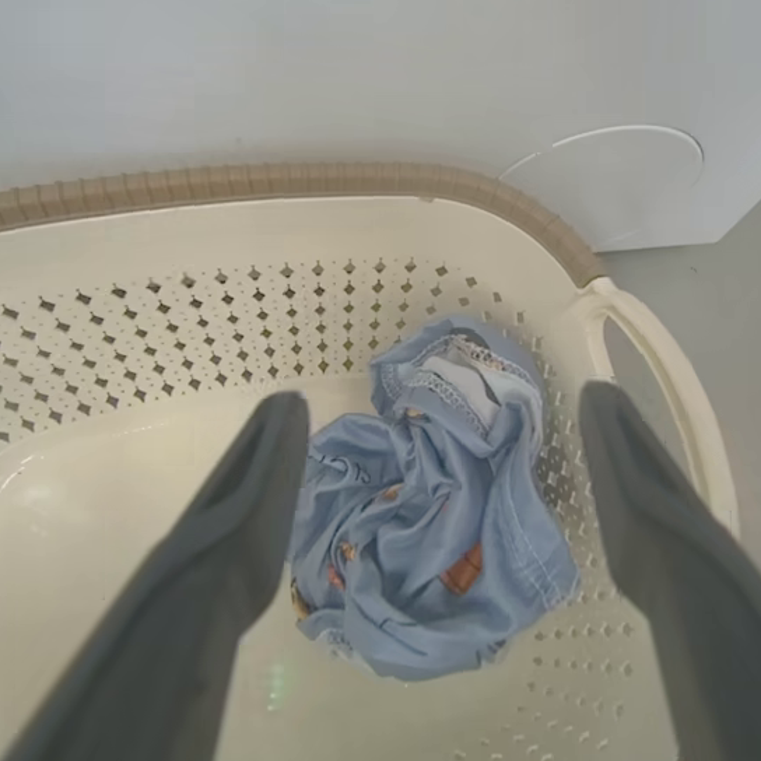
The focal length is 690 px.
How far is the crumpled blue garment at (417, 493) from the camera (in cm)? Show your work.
Physical size ≈ 11.5 cm
Endpoints: (390, 348), (452, 674)
Size in pixels = √((452 − 390)² + (674 − 348)²) = 332 px
Depth = focal length × physical size ÷ size in pixels = 690 × 11.5 ÷ 332 = 23.9 cm
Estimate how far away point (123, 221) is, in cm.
23.7
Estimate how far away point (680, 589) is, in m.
0.07
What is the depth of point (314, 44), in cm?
20.8
